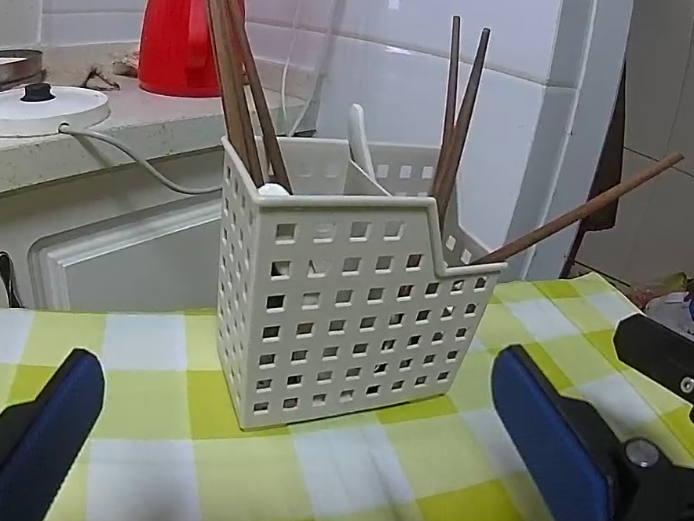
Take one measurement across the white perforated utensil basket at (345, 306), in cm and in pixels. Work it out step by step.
Real size ~ 14.1 cm
Edges: (361, 170), (361, 410)
Size in pixels = 410 - 170 = 240 px
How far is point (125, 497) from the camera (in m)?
0.202
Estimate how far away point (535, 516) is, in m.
0.209
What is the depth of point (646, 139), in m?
1.707
